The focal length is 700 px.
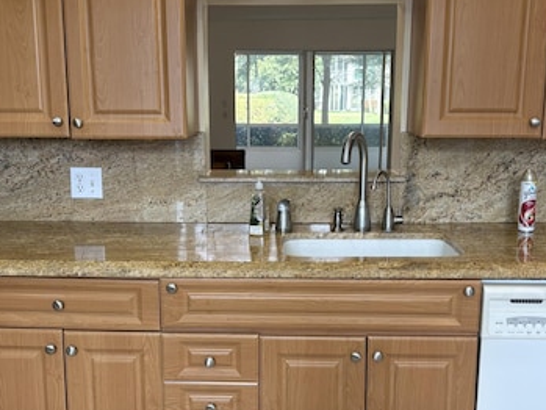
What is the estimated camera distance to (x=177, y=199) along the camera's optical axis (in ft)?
8.63

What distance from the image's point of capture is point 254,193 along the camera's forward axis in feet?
8.42

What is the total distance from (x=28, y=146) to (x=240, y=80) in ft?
11.3

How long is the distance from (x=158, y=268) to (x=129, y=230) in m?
0.54

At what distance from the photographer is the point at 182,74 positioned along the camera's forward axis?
2277mm

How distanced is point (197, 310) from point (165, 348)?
0.51 feet

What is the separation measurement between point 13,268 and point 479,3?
1614 millimetres

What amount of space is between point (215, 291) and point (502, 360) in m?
0.85

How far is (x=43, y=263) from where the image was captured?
1991 mm

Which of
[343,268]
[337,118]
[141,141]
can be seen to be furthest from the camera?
[337,118]

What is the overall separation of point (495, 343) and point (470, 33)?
0.96 metres

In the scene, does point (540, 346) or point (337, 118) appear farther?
point (337, 118)

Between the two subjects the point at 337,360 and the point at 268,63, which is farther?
the point at 268,63

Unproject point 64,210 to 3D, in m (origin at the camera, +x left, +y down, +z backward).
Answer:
(0.79, 0.02, -2.65)

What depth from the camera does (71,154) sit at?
2.63m

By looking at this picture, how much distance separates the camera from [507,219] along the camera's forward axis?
103 inches

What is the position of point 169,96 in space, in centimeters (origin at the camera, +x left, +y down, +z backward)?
(33, -35, -228)

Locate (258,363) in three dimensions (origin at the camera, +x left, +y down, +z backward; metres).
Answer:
(0.04, 0.47, -2.03)

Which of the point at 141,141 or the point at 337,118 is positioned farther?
the point at 337,118

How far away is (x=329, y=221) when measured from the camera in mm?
2625

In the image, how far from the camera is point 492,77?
225 cm

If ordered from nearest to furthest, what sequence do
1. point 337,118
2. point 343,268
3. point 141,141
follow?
1. point 343,268
2. point 141,141
3. point 337,118

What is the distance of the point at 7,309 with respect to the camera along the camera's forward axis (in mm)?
2030
